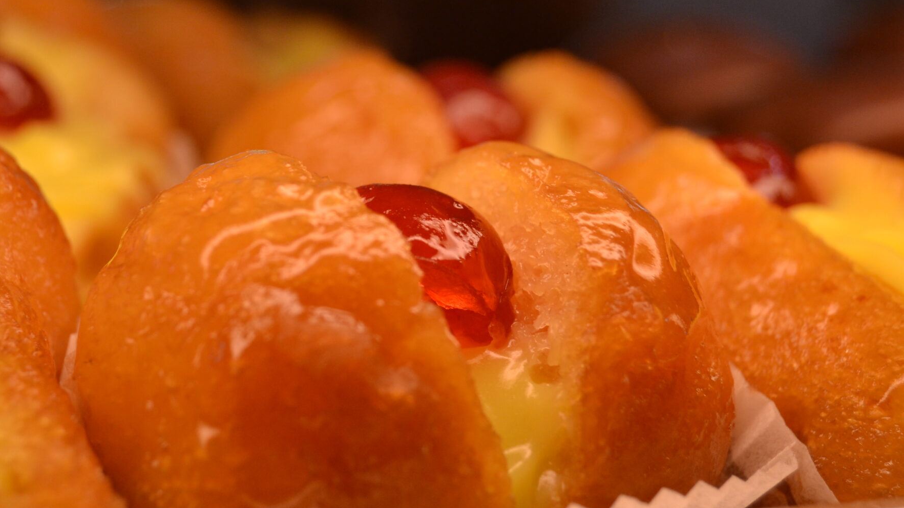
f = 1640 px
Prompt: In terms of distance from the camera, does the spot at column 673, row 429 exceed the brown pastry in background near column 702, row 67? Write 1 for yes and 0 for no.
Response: 0

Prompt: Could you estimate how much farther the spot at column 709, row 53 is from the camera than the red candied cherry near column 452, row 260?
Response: About 18.7 cm.

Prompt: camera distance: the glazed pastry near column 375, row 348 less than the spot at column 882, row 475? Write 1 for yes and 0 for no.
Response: 1

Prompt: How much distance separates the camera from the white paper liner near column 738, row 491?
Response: Approximately 18.5 cm.

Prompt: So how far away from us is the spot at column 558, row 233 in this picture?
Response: 18.4 cm or so.

